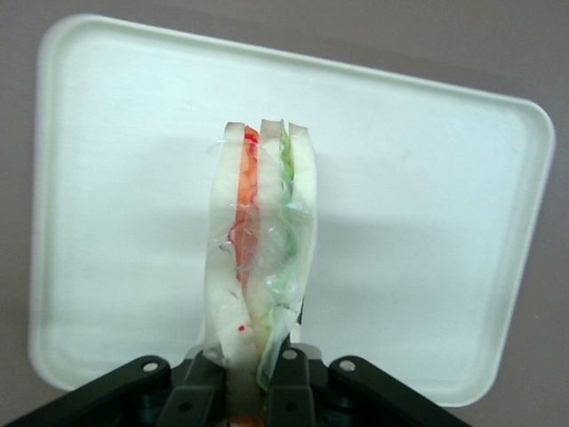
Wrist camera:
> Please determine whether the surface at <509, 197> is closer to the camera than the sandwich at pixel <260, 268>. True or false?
False.
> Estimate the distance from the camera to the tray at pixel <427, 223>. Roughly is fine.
28 centimeters.
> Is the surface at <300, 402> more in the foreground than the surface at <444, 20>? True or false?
True.
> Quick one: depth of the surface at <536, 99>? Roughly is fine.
28 centimeters.
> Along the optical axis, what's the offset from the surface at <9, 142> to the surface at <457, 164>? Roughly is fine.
4 centimeters.
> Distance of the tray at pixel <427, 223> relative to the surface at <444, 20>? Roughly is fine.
16 centimeters.
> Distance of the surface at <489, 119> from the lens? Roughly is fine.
28 centimeters.
